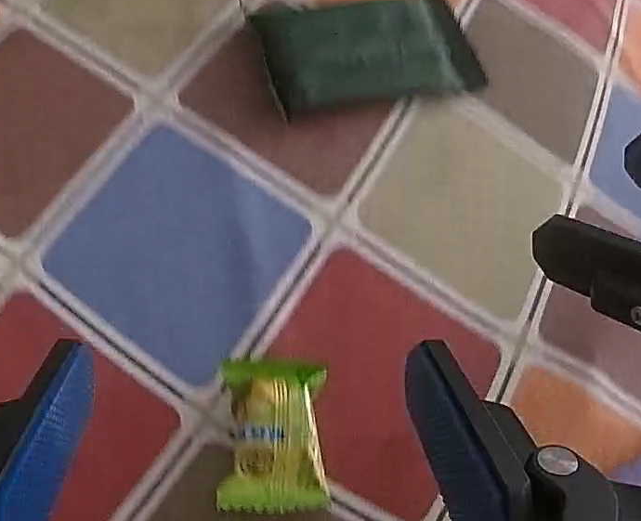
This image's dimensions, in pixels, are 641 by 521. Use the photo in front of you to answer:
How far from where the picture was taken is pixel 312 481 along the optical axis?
14.8 centimetres

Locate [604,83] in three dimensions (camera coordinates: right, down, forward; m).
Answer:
(0.136, -0.079, 0.236)

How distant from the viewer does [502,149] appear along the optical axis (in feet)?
0.69

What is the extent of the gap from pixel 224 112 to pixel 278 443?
0.367 ft

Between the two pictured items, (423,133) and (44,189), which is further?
(423,133)

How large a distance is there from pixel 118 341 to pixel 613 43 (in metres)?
0.26

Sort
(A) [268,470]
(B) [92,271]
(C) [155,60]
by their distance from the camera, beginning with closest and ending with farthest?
(A) [268,470]
(B) [92,271]
(C) [155,60]

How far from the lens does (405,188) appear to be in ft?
0.65

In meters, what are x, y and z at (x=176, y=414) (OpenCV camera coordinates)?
(-0.041, 0.046, 0.159)

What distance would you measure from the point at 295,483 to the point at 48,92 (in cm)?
15.4

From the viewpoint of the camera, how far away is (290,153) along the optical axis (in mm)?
192

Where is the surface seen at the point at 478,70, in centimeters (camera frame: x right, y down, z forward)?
(6.4, -7.4, 21.2)

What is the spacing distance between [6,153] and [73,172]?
0.03m

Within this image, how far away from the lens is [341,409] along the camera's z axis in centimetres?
16.6

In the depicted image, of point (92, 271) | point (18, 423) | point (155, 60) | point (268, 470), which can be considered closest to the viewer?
point (18, 423)

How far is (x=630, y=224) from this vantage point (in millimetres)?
211

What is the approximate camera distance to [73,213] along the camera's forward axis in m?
0.17

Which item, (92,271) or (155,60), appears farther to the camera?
(155,60)

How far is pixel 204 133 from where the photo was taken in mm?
188

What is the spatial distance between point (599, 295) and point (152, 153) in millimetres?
142

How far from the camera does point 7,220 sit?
0.540 ft

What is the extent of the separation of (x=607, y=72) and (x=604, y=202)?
0.237 ft

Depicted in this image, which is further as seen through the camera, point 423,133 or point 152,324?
point 423,133
